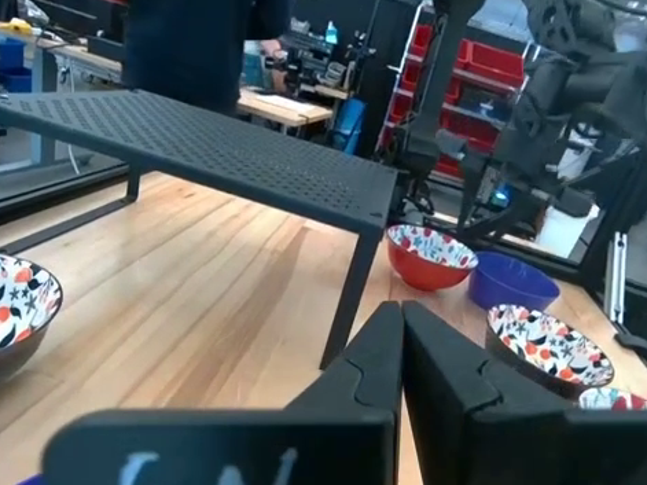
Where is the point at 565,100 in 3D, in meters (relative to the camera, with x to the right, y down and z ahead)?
(0.246, -0.144, 0.433)

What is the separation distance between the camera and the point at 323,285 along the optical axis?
0.505 metres

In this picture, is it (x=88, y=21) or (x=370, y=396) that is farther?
(x=88, y=21)

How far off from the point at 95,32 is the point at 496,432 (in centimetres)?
311.1

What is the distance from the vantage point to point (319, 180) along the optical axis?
379 mm

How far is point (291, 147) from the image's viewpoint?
1.553ft

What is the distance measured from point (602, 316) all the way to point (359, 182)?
47.4cm

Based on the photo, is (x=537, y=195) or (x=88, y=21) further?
(x=88, y=21)

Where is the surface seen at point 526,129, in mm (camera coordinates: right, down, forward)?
(217, -120, 457)

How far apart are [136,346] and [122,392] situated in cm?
4.7

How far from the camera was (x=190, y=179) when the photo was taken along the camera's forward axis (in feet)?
1.059

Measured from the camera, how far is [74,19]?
2.638 metres

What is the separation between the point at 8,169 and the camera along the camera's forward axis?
2547 millimetres

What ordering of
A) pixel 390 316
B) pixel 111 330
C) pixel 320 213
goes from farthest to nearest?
pixel 111 330
pixel 320 213
pixel 390 316

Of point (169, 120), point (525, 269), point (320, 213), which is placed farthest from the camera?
point (525, 269)

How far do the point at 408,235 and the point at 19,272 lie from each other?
435 millimetres

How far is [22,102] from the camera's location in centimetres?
36.2

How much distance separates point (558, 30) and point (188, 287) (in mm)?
450

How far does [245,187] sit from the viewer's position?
1.045 ft

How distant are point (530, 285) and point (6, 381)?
56.2 cm

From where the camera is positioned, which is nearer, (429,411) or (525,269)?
(429,411)

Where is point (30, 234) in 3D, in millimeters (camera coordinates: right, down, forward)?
(-277, -8, 445)

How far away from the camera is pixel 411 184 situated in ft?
2.423
